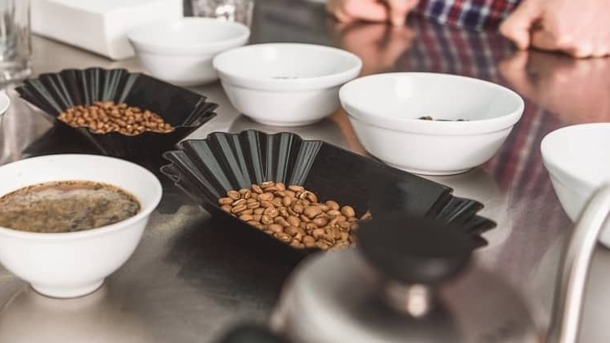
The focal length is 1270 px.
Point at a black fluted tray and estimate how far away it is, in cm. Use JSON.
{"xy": [316, 176], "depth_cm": 74.4}
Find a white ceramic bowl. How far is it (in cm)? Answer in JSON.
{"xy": [66, 248], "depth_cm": 60.3}
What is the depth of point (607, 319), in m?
0.633
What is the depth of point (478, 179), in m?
0.786
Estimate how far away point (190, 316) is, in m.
0.637
